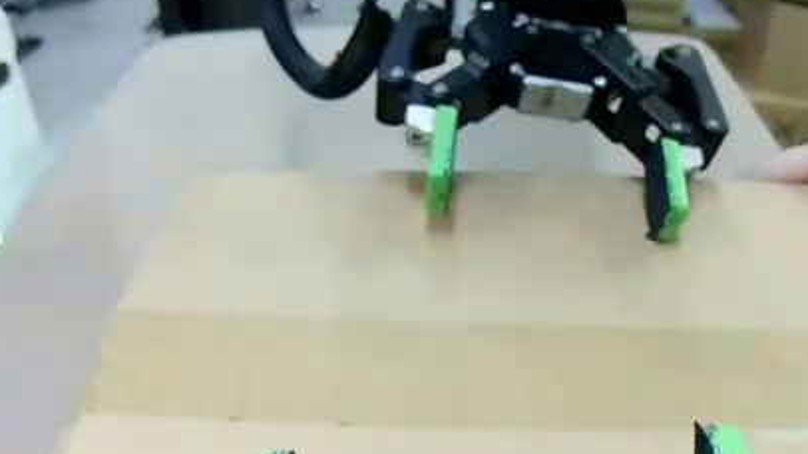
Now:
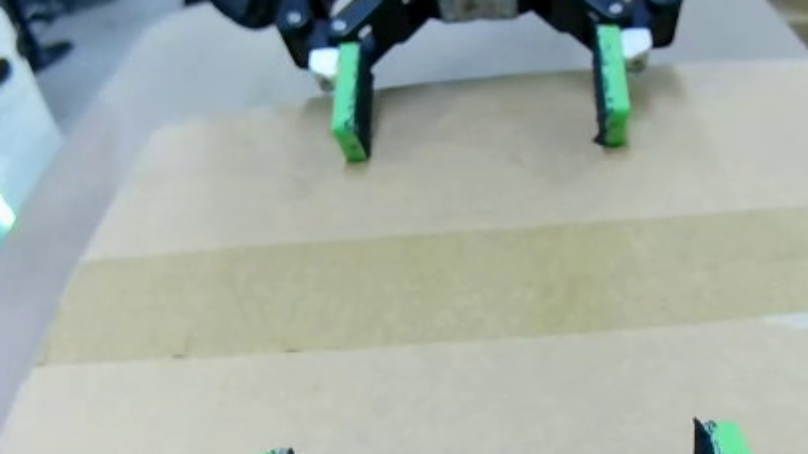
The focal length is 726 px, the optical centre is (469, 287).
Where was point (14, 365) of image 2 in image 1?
[9, 385]
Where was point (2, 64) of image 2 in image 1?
[2, 68]
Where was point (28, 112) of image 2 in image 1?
[19, 119]
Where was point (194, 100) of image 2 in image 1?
[192, 134]
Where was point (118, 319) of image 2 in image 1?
[172, 375]
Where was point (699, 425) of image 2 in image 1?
on the gripper
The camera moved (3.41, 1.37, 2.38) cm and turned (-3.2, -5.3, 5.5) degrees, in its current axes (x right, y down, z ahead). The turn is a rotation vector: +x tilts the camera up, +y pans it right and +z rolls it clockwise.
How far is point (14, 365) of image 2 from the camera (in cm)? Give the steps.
In image 1: (9, 385)
Lens distortion: too large to triangulate
Estimated depth ≈ 34.4 cm
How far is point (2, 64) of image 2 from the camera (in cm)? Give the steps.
In image 1: (2, 68)
Lens distortion: too large to triangulate
Estimated depth ≈ 54.8 cm
